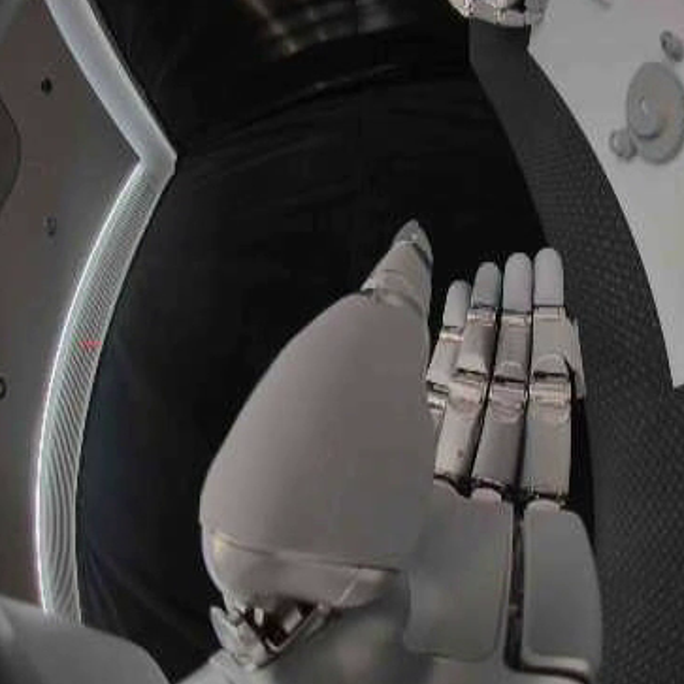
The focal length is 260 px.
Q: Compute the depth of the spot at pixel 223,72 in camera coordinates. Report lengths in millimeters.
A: About 1165 mm.
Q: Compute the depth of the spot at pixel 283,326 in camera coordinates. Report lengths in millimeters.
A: About 817 mm.
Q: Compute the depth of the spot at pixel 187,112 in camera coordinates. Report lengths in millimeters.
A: About 1323 mm.
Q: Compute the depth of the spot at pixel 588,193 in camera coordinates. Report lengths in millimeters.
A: About 165 mm.
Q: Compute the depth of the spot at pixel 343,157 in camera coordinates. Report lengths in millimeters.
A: About 1010 mm.
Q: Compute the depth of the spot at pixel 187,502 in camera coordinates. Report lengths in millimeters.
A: About 739 mm.
